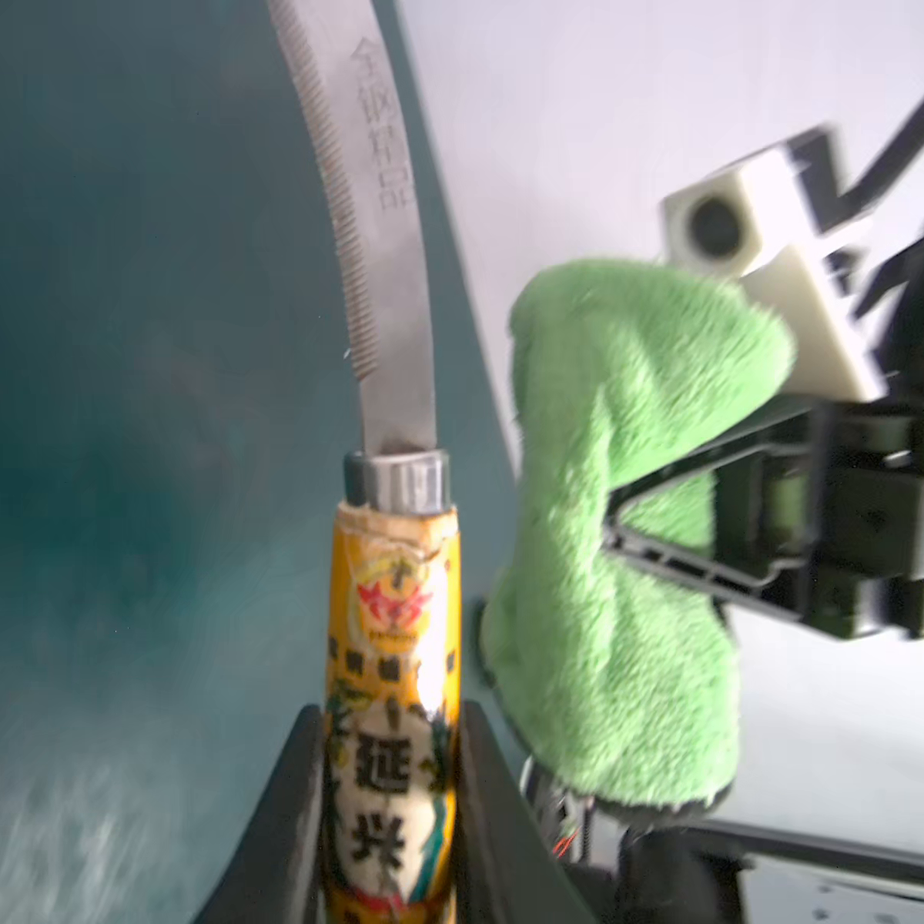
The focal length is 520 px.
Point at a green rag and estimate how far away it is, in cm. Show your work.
Location: (612, 609)
Opposite edges: (588, 795), (663, 265)
Size in pixels = sqrt((663 - 588)^2 + (795 - 265)^2) = 535 px
Real size ≈ 13.5 cm
Distance from the camera = focal length * real size / size in pixels = 520 * 13.5 / 535 = 13.1 cm
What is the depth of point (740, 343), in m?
0.129
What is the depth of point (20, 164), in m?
0.165
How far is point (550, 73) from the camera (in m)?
0.507
